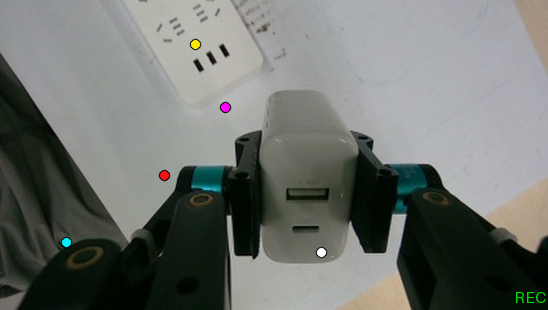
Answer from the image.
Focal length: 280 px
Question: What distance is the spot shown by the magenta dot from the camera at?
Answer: 29.6 cm

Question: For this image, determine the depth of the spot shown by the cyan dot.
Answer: 39.1 cm

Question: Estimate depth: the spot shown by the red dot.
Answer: 29.5 cm

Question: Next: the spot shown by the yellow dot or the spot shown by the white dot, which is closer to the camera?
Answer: the spot shown by the white dot

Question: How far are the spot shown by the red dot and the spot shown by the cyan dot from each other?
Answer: 22.4 cm

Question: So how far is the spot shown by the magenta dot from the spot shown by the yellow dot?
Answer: 6.7 cm

